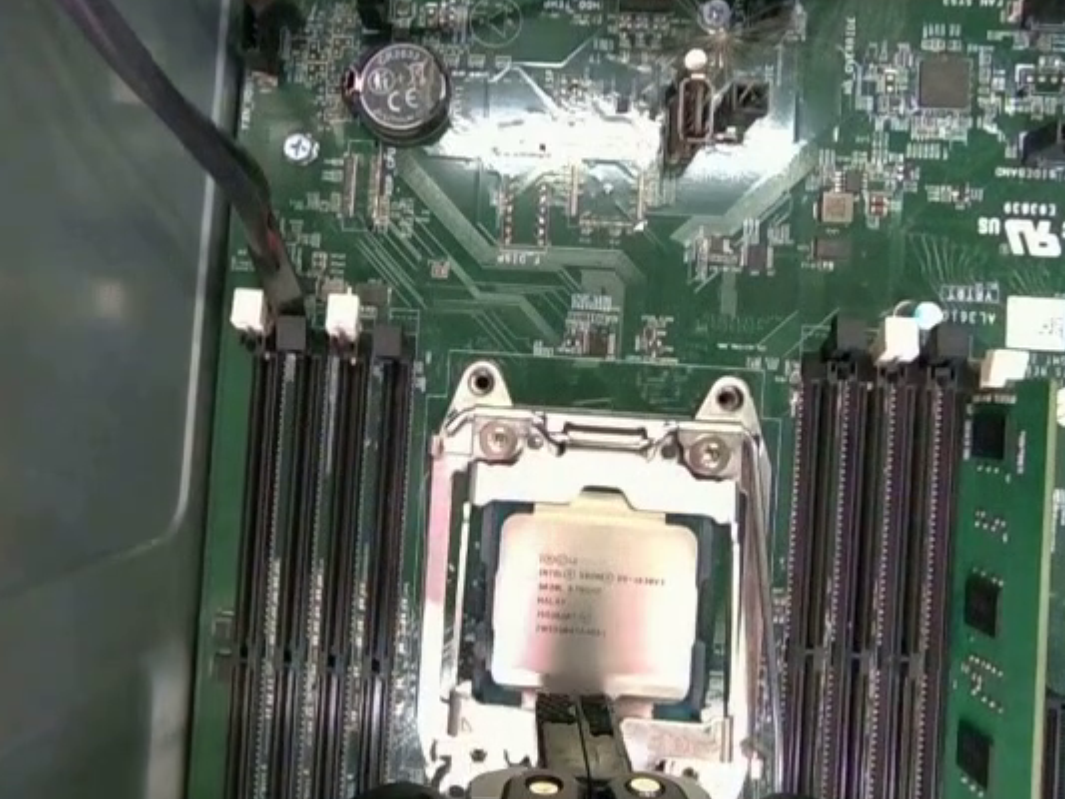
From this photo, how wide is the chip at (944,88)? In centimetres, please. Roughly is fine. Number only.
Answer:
1
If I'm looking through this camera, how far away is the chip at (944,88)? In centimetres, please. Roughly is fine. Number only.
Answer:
18
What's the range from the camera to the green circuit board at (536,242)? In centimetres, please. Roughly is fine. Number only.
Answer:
18
